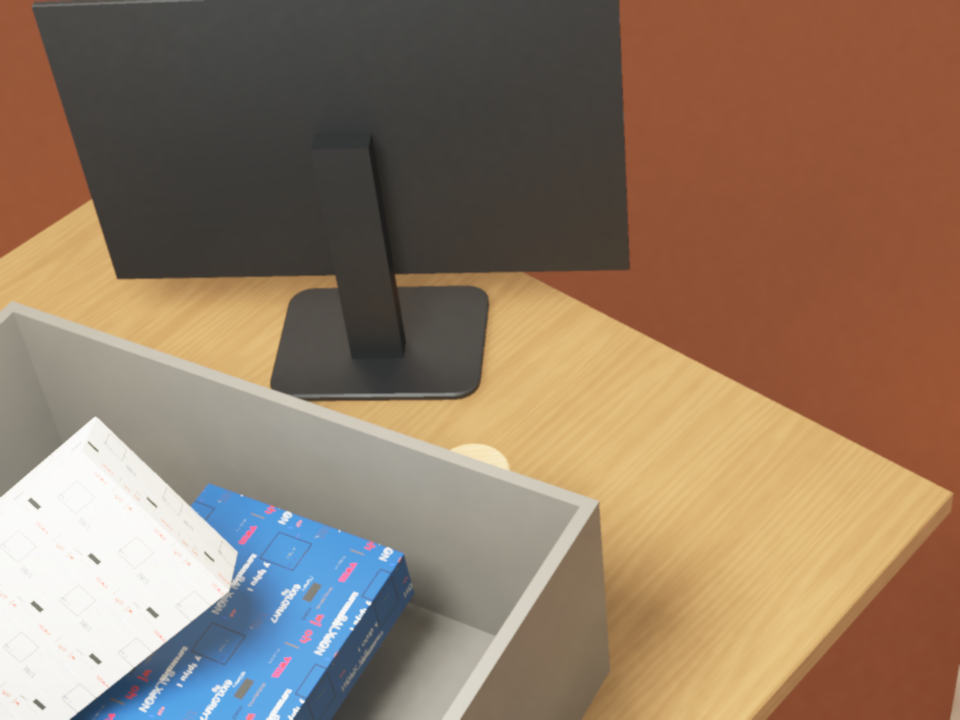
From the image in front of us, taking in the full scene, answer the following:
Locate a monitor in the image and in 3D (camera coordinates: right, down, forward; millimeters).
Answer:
(351, 162), at (-121, -186, 1597)

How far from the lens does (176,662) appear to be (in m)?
1.361

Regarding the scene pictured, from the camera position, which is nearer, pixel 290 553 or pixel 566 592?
pixel 566 592

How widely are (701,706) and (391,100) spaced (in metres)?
0.614

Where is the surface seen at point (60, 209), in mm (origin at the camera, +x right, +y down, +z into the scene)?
(-806, -289, 3263)

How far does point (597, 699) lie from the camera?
1.451 meters

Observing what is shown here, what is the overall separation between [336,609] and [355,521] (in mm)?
134

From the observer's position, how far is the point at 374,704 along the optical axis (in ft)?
4.804

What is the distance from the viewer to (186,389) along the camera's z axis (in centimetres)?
149.2

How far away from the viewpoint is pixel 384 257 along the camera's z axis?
1675 mm

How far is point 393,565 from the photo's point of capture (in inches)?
55.15

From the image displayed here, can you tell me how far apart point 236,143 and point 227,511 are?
0.374 metres

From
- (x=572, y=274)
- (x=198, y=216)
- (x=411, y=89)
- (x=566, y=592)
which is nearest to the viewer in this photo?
(x=566, y=592)

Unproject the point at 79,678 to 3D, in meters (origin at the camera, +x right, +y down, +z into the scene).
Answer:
(-0.306, 0.243, 1.298)

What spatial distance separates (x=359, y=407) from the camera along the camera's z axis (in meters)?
1.736

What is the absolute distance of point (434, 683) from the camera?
147.5 centimetres

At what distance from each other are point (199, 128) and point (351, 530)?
0.416 metres

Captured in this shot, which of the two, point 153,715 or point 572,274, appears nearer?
point 153,715
